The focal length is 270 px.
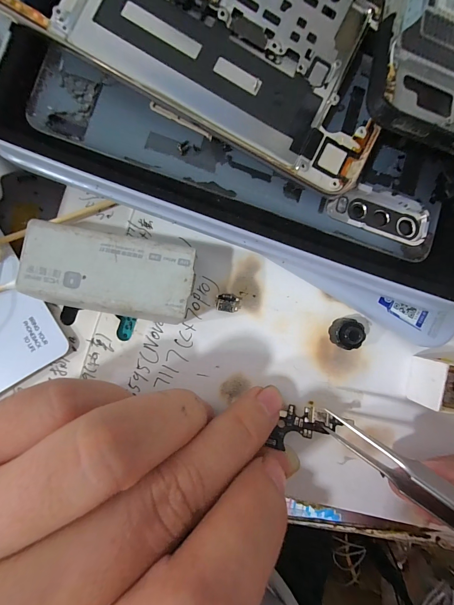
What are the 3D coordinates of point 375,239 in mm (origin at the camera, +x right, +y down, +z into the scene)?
(59, -25, 107)

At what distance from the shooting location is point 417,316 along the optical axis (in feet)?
0.383

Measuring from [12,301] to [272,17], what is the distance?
144mm

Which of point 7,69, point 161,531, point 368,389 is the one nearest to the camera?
point 161,531

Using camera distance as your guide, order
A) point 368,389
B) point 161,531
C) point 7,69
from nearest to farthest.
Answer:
point 161,531, point 7,69, point 368,389

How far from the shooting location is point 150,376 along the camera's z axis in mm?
113

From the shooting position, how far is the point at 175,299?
0.319 feet

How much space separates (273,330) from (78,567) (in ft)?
0.305

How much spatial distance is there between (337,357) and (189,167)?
0.102m

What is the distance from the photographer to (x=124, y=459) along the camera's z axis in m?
0.060

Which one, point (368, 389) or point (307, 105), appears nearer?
point (307, 105)

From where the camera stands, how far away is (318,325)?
0.398ft

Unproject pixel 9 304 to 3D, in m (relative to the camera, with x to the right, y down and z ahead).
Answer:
(-0.086, 0.001, 0.106)

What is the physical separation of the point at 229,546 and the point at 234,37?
15.6cm

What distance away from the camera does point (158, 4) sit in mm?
96

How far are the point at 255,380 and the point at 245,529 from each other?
59 millimetres

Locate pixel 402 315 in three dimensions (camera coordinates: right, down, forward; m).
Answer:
(0.076, 0.005, 0.116)

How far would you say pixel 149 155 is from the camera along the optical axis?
0.327 ft

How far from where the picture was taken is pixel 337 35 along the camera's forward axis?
0.328 ft

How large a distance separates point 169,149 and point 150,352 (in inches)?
3.15

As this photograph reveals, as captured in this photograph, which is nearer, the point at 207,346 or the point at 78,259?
the point at 78,259

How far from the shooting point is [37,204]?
11.6 cm

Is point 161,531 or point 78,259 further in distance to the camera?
point 78,259
